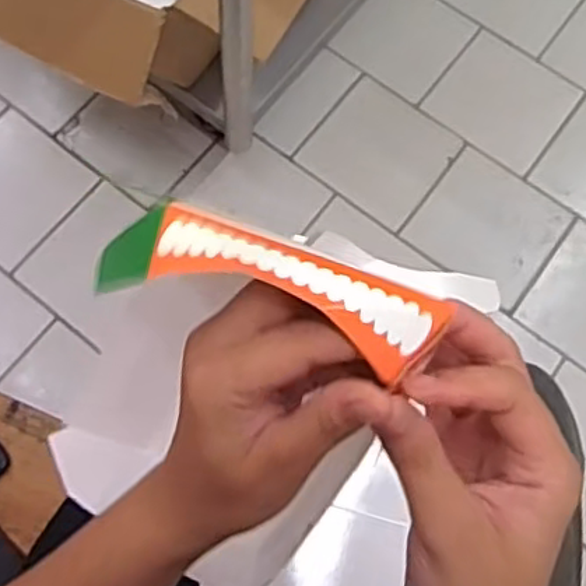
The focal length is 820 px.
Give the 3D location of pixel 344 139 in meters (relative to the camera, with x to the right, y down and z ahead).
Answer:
(0.084, -0.250, 1.313)

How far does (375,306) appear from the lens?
267 millimetres

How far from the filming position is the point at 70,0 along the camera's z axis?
93.2 centimetres

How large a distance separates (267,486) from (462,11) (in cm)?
127.1

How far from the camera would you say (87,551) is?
35.5cm

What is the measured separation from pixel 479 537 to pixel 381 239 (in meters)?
0.986

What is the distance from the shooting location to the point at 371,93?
1.342 metres

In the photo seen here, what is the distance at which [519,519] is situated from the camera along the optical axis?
0.965 feet

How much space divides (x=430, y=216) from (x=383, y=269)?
683 millimetres

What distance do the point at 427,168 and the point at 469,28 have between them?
0.289 metres

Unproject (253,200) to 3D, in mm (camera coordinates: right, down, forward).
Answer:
(-61, -146, 1274)

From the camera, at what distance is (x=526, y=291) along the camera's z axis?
4.102ft

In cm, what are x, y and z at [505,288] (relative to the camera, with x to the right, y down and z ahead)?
(31.6, -0.9, 123.9)

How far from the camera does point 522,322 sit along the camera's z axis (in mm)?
1239

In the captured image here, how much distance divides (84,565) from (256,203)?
0.952 m

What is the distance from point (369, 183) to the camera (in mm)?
1294

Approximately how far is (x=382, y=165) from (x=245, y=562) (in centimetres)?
87.6

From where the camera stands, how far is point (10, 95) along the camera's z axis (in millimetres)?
1309
